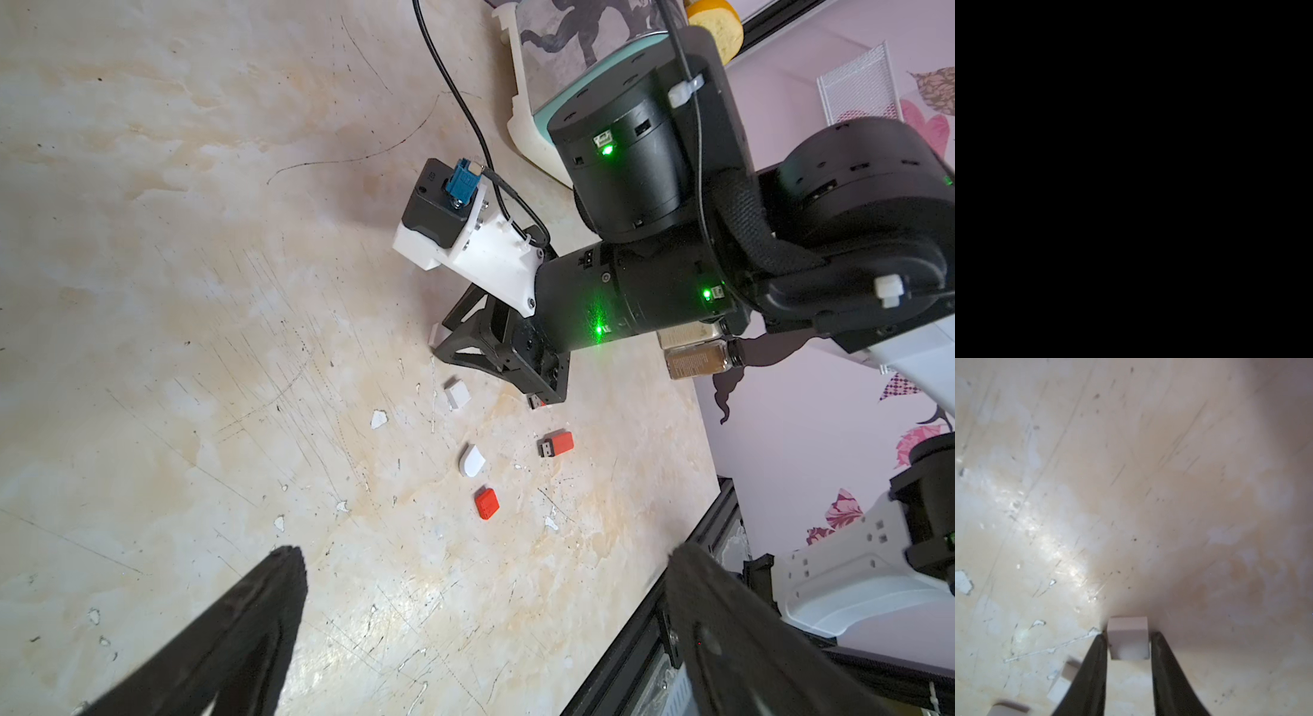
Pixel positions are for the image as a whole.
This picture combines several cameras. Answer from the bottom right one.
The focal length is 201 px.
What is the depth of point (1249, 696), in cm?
10.4
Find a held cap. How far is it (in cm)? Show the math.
Position in the image: (1128, 626)
Endpoints: (1126, 616), (1129, 660)
Apparent size = sqrt((1129 - 1126)**2 + (660 - 616)**2) = 44 px
Physical size ~ 1.9 cm
Depth = focal length * physical size / apparent size = 201 * 1.9 / 44 = 8.7 cm
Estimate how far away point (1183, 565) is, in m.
0.08
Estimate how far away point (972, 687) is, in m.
0.11
